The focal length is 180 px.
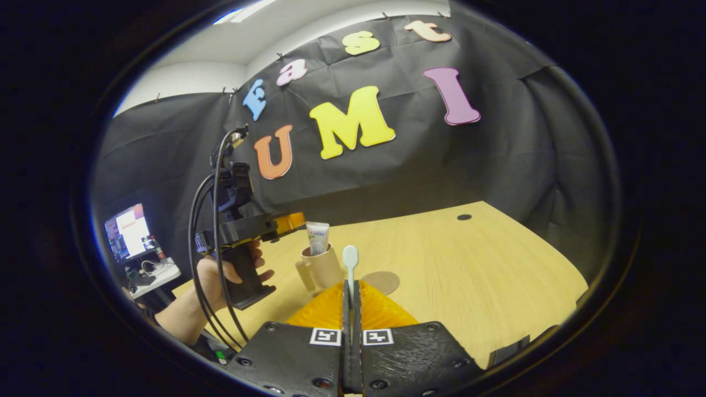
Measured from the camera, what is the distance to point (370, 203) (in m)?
0.762

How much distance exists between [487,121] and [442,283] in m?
0.662

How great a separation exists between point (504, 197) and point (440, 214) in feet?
0.993

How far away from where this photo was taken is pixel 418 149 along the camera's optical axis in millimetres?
614

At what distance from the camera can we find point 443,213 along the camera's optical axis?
622mm

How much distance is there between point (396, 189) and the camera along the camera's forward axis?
2.302 feet

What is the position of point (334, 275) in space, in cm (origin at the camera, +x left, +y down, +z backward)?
(4.0, 17.1, -33.8)

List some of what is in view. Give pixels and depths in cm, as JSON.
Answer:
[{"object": "flat round brown coaster", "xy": [384, 282], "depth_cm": 32.5}, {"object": "tan cup", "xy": [320, 267], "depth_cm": 32.2}, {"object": "light wooden counter", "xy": [469, 276], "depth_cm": 25.1}]

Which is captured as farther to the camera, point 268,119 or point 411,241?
point 268,119

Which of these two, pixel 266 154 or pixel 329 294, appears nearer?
pixel 329 294

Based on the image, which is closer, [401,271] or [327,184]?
[401,271]

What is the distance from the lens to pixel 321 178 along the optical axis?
0.819 meters

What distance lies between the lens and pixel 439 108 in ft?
1.710

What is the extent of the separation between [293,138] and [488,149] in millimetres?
905

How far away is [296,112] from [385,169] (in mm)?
594

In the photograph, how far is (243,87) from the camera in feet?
3.015

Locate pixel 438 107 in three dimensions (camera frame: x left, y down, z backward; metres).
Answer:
(-0.319, -0.412, -0.522)

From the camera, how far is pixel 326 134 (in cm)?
75.4
